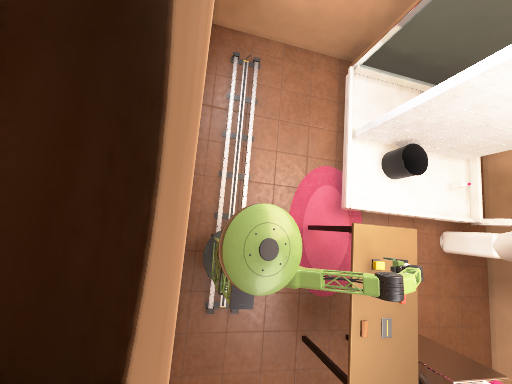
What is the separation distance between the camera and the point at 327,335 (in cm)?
260.5

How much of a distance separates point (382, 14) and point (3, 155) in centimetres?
312.5

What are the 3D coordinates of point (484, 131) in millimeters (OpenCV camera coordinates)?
(2089, -553, 2310)

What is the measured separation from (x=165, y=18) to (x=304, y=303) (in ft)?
8.71

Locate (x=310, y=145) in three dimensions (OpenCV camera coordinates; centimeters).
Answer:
(60.6, -51.7, 281.1)

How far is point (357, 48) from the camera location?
286.3 cm

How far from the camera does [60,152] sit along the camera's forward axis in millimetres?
159

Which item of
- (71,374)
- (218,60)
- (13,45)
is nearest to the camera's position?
(13,45)

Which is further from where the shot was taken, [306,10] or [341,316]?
[341,316]

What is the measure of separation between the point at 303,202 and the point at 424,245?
5.437ft

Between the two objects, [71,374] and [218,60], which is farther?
[218,60]

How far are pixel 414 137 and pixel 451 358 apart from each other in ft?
6.93

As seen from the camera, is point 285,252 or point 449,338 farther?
point 449,338

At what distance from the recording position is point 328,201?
2772mm

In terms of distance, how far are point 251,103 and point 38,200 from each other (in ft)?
8.76

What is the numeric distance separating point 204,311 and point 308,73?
2.76m

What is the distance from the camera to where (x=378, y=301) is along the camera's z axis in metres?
1.88

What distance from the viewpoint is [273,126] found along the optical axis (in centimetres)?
272.2

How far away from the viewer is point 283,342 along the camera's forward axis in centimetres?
248.0

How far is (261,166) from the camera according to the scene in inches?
103.69

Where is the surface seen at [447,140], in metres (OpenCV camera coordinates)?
(1.955, -0.526, 2.579)

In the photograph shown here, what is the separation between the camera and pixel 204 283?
7.727ft

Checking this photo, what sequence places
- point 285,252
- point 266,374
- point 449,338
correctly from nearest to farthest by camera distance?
point 285,252, point 266,374, point 449,338
